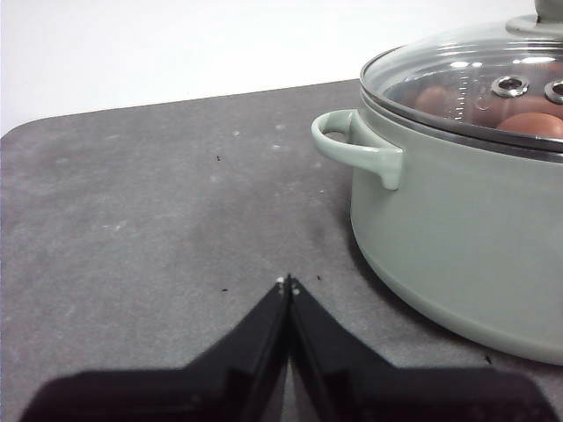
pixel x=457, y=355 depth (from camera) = 243 mm
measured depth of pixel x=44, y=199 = 452 mm
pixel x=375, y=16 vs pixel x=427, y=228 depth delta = 486 mm
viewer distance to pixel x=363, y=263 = 320 mm
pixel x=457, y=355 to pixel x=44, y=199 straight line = 443 mm
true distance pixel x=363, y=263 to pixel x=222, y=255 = 119 mm
